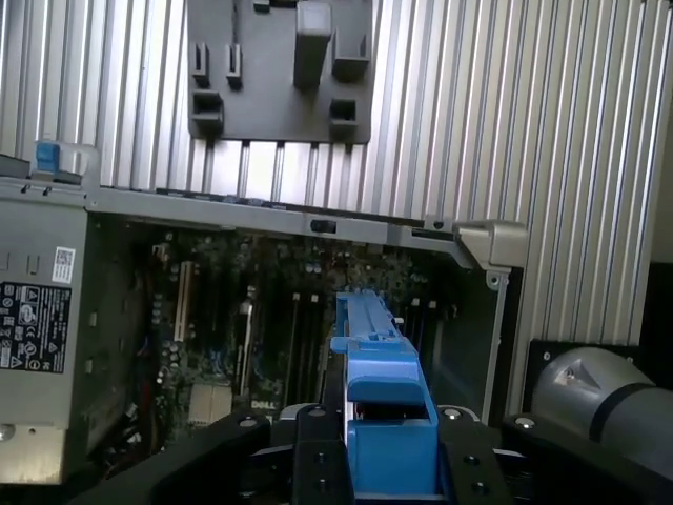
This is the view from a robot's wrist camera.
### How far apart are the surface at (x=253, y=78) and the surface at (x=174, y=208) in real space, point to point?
Approximately 23.3cm

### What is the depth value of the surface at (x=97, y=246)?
Approximately 31.9cm

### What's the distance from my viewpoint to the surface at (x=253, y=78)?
Approximately 46.5cm

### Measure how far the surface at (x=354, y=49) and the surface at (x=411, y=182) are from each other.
Approximately 16.6cm

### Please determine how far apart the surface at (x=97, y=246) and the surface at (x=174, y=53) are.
Approximately 26.0cm

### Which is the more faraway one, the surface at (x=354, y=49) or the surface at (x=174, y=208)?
The surface at (x=354, y=49)

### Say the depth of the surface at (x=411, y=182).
Approximately 49.9cm

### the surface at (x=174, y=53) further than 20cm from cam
Yep

